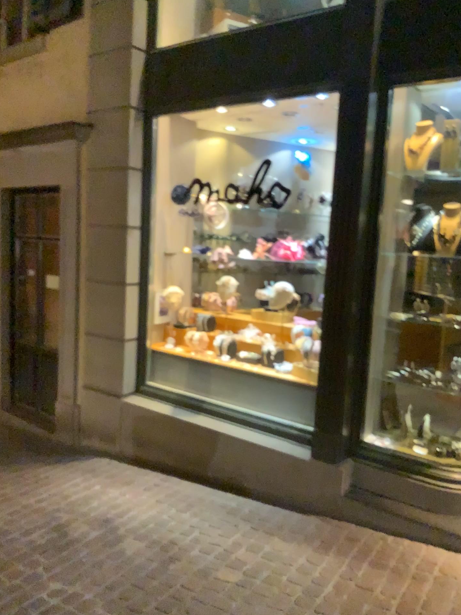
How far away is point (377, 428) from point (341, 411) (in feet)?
1.58

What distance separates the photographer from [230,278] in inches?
189

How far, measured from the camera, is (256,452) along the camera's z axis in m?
3.64

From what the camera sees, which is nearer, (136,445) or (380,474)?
(380,474)

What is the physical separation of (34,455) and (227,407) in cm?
173

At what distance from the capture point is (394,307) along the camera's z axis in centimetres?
385

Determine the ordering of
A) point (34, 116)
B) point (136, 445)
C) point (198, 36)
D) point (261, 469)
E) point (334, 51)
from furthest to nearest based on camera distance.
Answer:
1. point (34, 116)
2. point (136, 445)
3. point (198, 36)
4. point (261, 469)
5. point (334, 51)

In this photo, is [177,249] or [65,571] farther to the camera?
[177,249]

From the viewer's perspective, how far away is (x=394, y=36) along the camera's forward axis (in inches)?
121

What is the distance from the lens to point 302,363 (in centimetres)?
393

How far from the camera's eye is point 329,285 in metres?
3.27

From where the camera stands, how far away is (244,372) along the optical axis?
4.11 metres

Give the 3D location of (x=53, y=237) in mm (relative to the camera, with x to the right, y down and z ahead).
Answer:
(-1622, -642, 4778)

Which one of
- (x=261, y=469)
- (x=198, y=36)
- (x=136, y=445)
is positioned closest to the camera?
(x=261, y=469)

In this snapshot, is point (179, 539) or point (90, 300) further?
point (90, 300)

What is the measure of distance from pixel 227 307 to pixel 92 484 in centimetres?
185

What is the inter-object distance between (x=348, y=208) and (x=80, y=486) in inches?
107

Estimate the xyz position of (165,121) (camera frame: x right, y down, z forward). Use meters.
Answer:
(-0.57, -1.63, 4.54)

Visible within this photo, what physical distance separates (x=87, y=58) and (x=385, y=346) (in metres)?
3.40

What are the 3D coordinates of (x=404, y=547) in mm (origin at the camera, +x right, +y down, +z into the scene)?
(976, 1344, 2945)

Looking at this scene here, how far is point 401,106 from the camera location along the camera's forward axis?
3.46 m

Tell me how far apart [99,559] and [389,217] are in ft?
8.95

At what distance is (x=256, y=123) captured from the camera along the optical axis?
14.2ft
